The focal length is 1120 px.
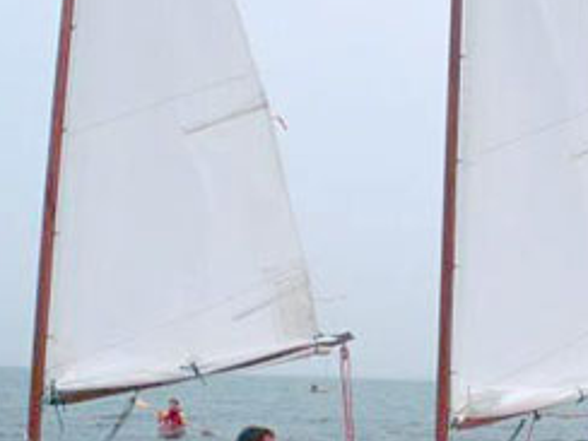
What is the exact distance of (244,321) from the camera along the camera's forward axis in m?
10.9

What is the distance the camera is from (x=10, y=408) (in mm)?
64331

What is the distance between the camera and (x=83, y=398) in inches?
421

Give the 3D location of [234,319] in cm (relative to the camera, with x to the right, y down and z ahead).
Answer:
(-57, 97, 1091)

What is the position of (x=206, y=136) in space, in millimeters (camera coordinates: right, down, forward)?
(-846, -812, 10945)

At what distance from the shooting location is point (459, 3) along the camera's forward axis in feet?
35.6

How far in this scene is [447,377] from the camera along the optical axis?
1057 centimetres

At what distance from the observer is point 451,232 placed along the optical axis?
35.0ft

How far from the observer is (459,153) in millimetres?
10750

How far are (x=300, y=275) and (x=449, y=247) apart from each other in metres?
1.51

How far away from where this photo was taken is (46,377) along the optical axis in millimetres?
10681

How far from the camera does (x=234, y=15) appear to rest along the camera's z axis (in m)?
11.0

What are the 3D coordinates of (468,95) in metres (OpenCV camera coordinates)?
(1.69, -1.21, 10.78)
